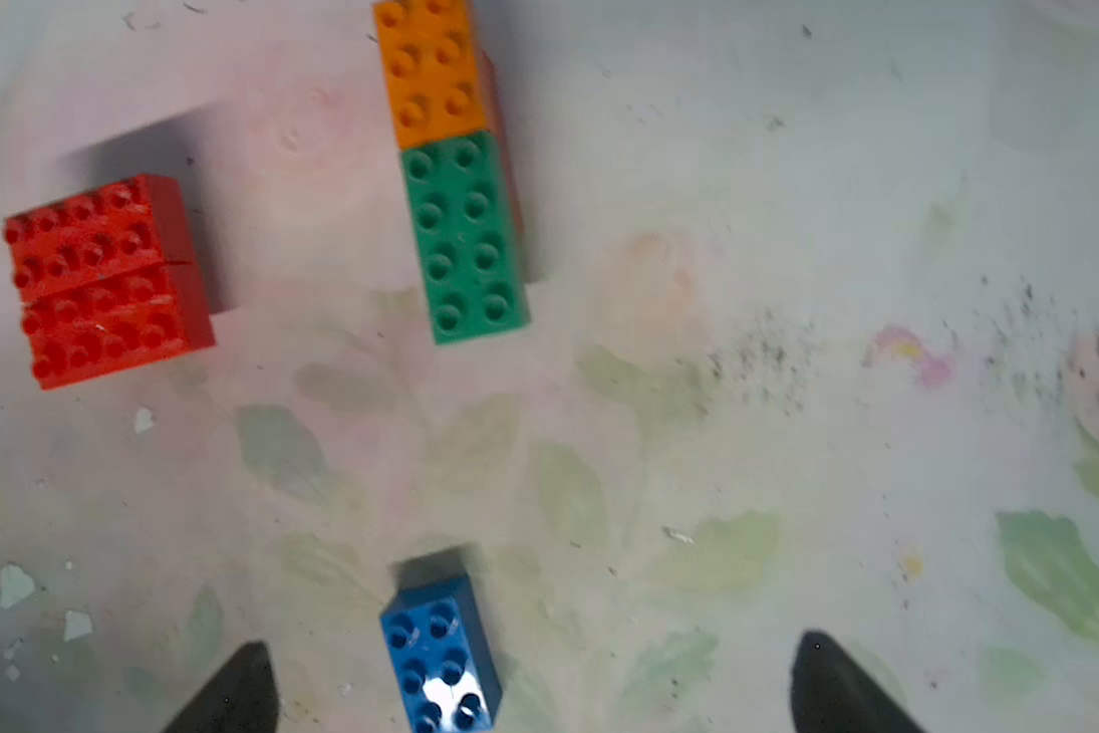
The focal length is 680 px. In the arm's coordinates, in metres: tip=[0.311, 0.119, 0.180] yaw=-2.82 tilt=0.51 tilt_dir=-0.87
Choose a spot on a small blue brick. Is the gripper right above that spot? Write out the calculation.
Small blue brick: at (436, 636)
Spot straight below the gripper: (607, 421)
Error right in the picture ≈ -0.061 m
Error up in the picture ≈ -0.072 m
Picture right, in the arm's axes = (cos(yaw), sin(yaw)) = (cos(-2.82), sin(-2.82)) = (-0.949, -0.316)
Picture up, in the arm's axes = (-sin(yaw), cos(yaw)) = (0.316, -0.949)
Move = error right · picture right + error up · picture up = -0.061 · (-0.949, -0.316) + (-0.072) · (0.316, -0.949) = (0.035, 0.088) m
New position = tip + move = (0.311, 0.119) + (0.035, 0.088) = (0.346, 0.207) m
Length of the move = √(0.035² + 0.088²) = 0.095 m
Lined up (within 0.02 m)? 0.095 ≥ 0.02, so no
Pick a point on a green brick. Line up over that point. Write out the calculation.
Green brick: at (456, 171)
Spot straight below the gripper: (607, 421)
Error right in the picture ≈ -0.048 m
Error up in the picture ≈ 0.084 m
Picture right, in the arm's axes = (cos(yaw), sin(yaw)) = (cos(-2.82), sin(-2.82)) = (-0.949, -0.316)
Picture up, in the arm's axes = (-sin(yaw), cos(yaw)) = (0.316, -0.949)
Move = error right · picture right + error up · picture up = -0.048 · (-0.949, -0.316) + 0.084 · (0.316, -0.949) = (0.072, -0.065) m
New position = tip + move = (0.311, 0.119) + (0.072, -0.065) = (0.383, 0.054) m
Length of the move = √(0.072² + (-0.065)²) = 0.097 m
Lined up already (within 0.02 m)? 0.097 ≥ 0.02, so no
